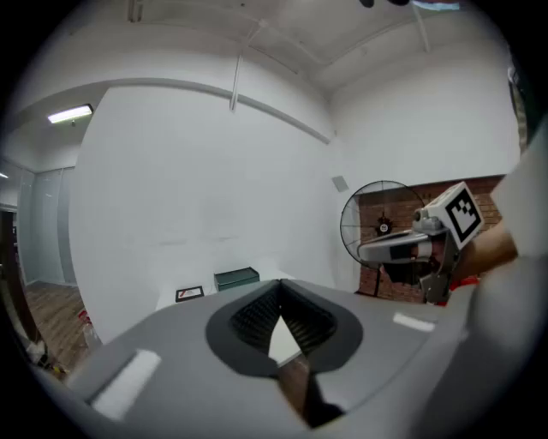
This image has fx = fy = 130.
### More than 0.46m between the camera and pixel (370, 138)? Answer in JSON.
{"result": true}

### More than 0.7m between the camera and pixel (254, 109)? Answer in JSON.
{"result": true}

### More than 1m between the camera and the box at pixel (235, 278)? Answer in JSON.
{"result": false}

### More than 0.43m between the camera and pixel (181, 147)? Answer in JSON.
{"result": true}

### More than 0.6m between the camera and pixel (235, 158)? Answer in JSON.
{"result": true}

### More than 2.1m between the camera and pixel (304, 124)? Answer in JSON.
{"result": false}

